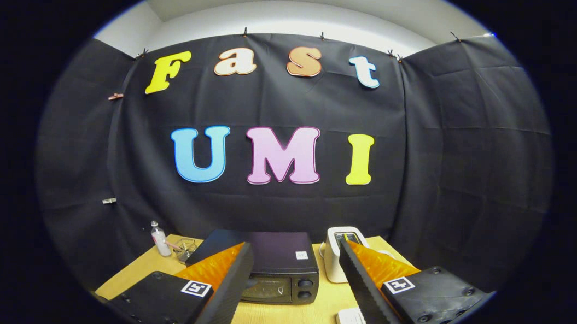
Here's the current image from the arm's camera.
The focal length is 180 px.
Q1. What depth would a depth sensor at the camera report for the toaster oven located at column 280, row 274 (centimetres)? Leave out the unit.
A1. 32.0

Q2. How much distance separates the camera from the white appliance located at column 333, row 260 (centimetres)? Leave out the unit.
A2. 45.7

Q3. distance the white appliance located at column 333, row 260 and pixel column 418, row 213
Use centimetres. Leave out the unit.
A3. 76.2

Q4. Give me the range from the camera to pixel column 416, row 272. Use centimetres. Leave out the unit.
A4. 5.9

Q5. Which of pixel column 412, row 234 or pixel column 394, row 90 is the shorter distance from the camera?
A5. pixel column 412, row 234

